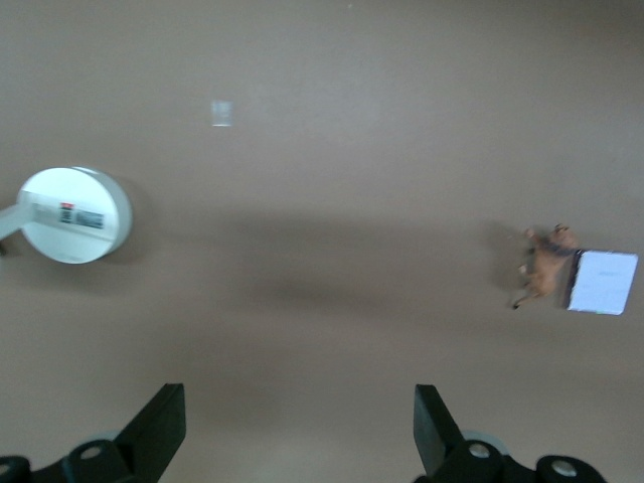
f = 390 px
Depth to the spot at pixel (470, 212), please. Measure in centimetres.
51.4 centimetres
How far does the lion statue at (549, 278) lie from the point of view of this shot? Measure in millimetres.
489 millimetres
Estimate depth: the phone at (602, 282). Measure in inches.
20.8 inches
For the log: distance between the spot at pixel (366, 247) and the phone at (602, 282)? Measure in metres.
0.327 metres
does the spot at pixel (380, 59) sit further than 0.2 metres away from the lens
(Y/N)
Y
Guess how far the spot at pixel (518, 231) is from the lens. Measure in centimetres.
52.2 centimetres
